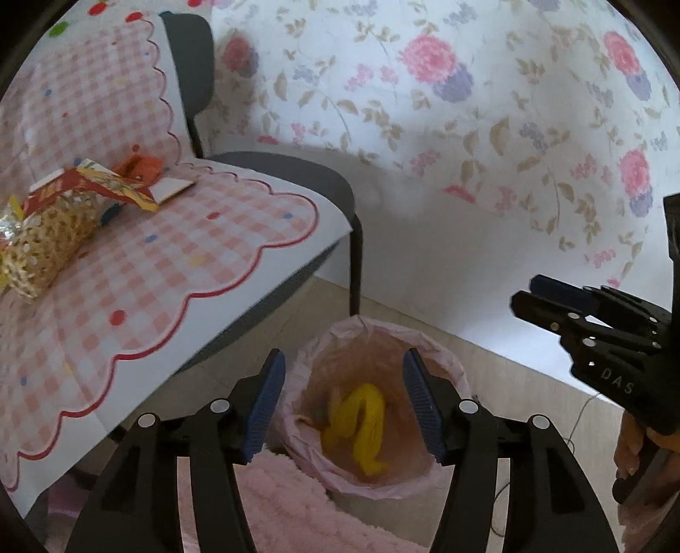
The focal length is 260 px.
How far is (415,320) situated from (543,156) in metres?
0.59

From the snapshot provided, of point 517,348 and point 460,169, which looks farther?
point 517,348

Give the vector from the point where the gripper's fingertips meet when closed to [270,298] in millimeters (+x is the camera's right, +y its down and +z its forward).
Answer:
(-58, -27, 80)

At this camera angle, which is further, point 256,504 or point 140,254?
point 140,254

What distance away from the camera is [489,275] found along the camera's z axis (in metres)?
0.58

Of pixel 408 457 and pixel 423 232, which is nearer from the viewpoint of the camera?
pixel 408 457

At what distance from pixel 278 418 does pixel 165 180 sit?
1.312ft

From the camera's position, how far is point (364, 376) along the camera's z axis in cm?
46.9

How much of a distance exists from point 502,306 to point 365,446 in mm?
512

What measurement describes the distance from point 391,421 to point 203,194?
1.596ft

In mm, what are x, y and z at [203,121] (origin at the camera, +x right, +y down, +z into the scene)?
(-434, -529, 613)

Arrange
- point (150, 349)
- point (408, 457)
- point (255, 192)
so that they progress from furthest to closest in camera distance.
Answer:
point (408, 457) > point (255, 192) > point (150, 349)

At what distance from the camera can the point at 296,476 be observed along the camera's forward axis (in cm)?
16.8

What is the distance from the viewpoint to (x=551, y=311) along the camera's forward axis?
0.12m

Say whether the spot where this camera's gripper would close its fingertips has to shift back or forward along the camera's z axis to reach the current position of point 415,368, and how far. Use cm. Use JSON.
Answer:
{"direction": "back", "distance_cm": 3.1}

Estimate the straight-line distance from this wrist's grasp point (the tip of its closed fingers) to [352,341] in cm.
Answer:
28.6

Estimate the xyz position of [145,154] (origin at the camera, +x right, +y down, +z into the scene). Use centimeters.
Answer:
(-34.8, -24.1, 32.1)

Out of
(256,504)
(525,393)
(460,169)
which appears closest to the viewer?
(256,504)

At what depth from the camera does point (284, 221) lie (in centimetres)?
24.6

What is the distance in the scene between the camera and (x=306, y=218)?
0.26m

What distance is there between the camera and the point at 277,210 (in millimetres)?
258

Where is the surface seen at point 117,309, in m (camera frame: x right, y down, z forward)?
(-0.177, 0.015, 0.150)

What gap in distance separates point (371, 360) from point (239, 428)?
40.7 cm

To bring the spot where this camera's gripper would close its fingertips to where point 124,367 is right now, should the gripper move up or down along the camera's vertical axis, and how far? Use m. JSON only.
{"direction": "down", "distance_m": 0.019}

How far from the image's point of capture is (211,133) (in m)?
0.65

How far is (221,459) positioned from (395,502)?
1.937 feet

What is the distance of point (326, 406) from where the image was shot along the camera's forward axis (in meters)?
0.42
